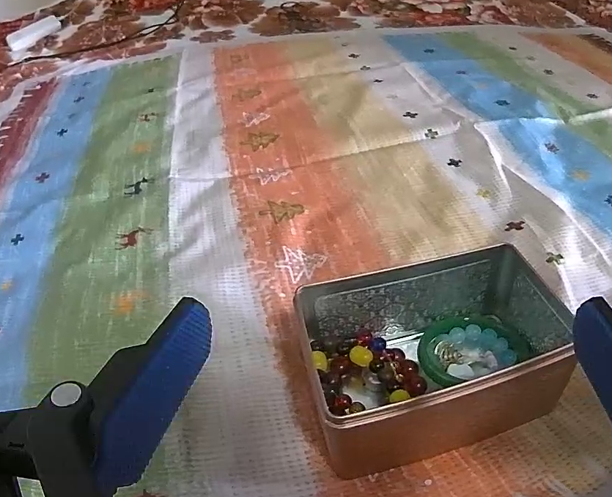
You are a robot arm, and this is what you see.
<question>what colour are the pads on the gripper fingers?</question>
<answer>dark blue</answer>
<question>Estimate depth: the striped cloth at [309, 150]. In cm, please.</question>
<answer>48.9</answer>
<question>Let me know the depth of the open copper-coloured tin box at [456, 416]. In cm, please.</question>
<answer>20.4</answer>
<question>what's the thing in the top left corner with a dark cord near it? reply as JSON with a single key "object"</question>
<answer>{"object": "white charger or adapter"}</answer>
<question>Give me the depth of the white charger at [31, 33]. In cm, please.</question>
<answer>83.5</answer>
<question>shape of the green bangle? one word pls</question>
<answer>round</answer>
